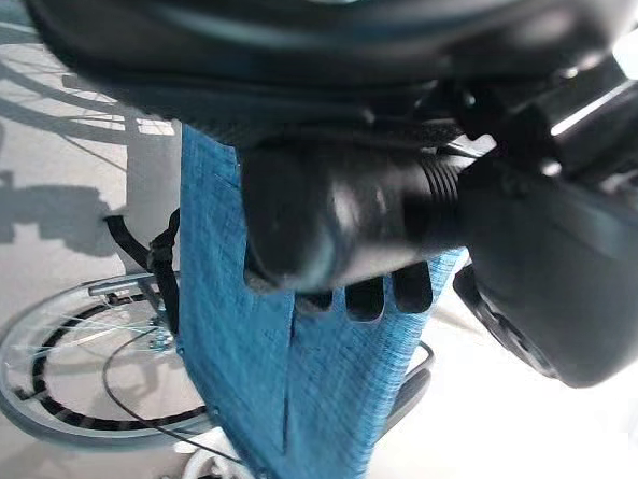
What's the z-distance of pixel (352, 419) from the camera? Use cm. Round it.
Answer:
23 centimeters
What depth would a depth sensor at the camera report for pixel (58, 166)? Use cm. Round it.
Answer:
64 centimeters
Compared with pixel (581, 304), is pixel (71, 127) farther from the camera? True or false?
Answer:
true
